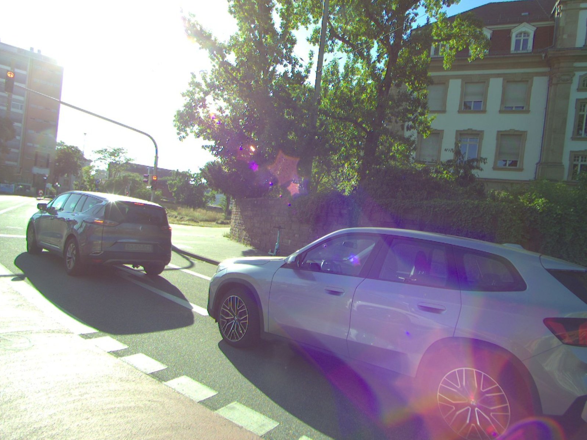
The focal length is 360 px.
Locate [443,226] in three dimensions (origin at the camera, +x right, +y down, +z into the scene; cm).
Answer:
(417, 16, 987)

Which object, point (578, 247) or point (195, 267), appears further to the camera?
point (195, 267)

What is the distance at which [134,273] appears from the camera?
848cm

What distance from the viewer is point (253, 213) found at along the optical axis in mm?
18288

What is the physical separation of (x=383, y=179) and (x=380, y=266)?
8.86 meters

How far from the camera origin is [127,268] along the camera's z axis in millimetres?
8969

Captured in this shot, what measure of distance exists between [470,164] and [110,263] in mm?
11086

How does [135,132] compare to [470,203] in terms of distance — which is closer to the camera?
[470,203]

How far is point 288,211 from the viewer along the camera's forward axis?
48.0ft

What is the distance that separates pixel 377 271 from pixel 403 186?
28.0 ft

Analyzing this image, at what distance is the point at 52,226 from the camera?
8163mm

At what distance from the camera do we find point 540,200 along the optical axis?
8.56 meters

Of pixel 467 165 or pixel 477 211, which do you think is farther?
pixel 467 165

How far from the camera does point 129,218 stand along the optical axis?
730cm

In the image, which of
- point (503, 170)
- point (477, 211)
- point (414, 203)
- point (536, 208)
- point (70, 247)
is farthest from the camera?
point (503, 170)

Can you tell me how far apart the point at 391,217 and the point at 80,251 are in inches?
322

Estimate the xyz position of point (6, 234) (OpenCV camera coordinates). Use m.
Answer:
(-9.64, 0.47, 12.53)

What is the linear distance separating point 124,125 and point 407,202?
15263mm

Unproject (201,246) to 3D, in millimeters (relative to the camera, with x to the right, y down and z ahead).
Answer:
(-4022, 1118, 16101)

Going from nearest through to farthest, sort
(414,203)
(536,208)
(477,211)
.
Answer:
1. (536,208)
2. (477,211)
3. (414,203)

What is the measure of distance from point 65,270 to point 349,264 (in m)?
6.19

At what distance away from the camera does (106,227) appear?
7.03 metres

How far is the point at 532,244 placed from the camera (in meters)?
8.56
